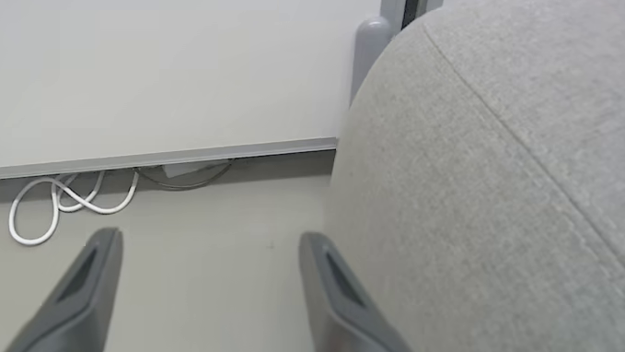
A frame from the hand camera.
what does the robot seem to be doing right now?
it's hard to say, but the open gripper seems to be moving around near the floor without holding anything.
Can you tell me whether the point at (263, 137) or the point at (223, 297) is closer to the camera?
the point at (223, 297)
Which has the larger distance to the camera, the point at (245, 255) or the point at (45, 181)?
the point at (45, 181)
What's the range from the camera to the point at (198, 118)? Round it.
about 61 cm
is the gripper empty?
yes, nothing's in it
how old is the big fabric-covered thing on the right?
can't tell from a photo
How far away from the viewer does the grey sofa cushion at pixel (596, 216) sit? Round it.
about 15 cm
